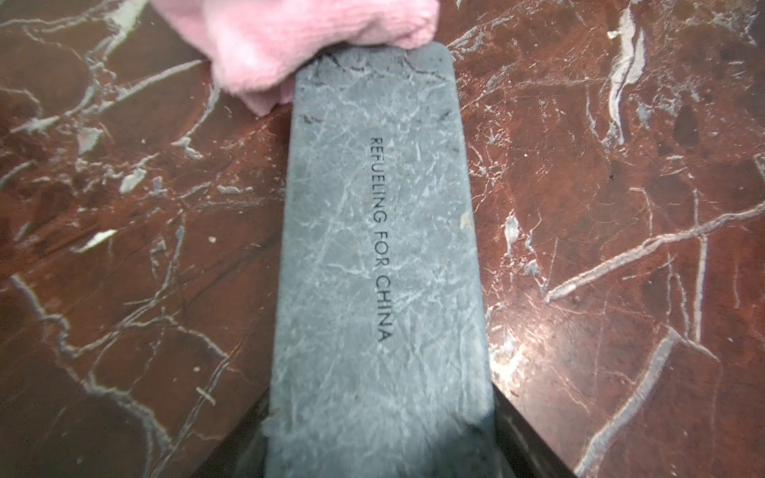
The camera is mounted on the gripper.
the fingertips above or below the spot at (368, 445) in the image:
Above.
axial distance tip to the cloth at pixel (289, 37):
59 millimeters.
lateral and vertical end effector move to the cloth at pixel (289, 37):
Left by 35 millimeters, up by 105 millimeters.
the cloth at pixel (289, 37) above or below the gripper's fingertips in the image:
Above.
